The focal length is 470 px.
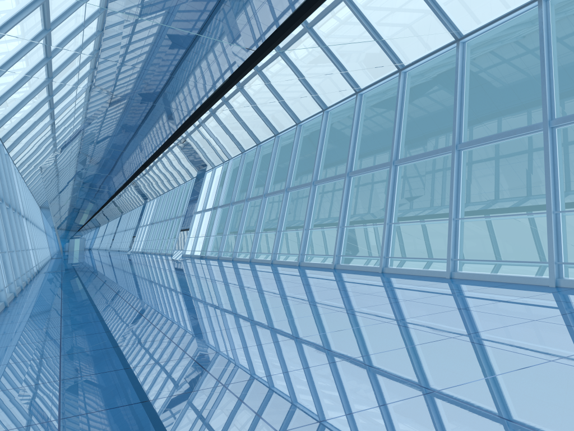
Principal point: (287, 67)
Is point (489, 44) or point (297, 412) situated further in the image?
point (489, 44)

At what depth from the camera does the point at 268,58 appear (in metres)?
7.57

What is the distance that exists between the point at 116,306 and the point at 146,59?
4.01 m

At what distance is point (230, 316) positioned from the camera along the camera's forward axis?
588 centimetres

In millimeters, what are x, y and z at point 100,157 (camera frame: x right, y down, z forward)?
(-6621, 3183, 16809)

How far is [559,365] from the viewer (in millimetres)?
3115

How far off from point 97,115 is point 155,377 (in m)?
8.96

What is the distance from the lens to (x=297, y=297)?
7142 mm

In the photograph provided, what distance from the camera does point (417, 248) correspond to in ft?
136

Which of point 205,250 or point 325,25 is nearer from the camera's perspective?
point 325,25

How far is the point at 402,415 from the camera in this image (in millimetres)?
2504

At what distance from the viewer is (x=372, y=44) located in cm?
843

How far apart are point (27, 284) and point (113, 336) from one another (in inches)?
427

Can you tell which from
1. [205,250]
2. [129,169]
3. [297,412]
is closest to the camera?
[297,412]

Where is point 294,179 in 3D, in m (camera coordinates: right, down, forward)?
(0.54, 8.73, 36.88)

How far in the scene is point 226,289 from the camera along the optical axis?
8764 mm

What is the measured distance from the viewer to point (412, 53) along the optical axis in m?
10.0

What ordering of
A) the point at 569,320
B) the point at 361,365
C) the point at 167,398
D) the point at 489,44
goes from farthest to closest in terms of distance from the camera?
1. the point at 489,44
2. the point at 569,320
3. the point at 361,365
4. the point at 167,398

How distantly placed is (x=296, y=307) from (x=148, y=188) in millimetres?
24383

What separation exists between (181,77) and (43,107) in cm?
498

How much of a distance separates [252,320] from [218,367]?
1.95 m

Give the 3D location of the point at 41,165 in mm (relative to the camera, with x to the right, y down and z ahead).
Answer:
(-10375, 4148, 20032)

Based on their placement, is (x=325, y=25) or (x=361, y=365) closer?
(x=361, y=365)
